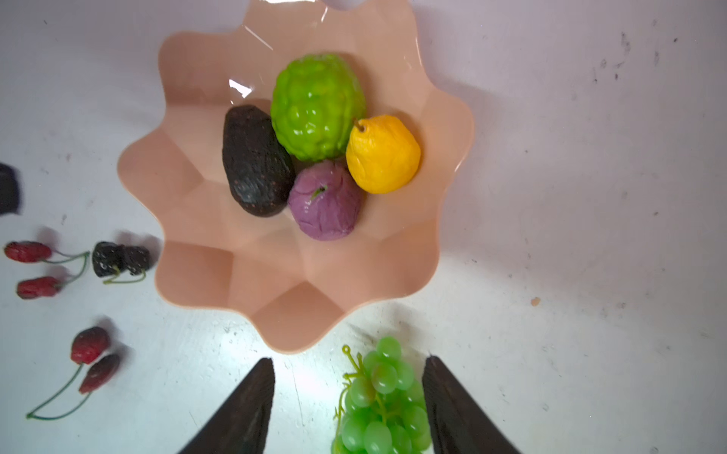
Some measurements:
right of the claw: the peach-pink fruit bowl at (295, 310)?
no
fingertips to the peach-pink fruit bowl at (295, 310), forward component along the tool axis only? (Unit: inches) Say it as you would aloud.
three inches
